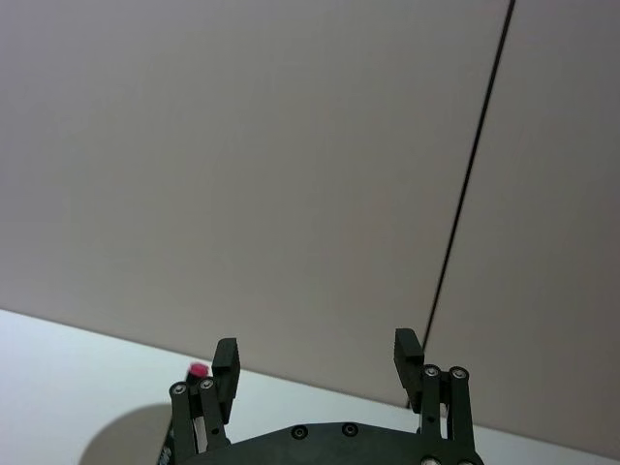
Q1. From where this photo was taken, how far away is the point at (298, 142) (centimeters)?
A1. Approximately 44.7 cm.

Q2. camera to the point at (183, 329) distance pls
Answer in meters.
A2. Approximately 0.584 m.

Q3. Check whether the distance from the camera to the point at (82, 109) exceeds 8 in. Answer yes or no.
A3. Yes.

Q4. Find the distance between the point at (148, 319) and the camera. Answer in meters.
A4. Approximately 0.591 m.

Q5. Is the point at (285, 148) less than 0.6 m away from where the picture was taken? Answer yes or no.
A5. Yes.

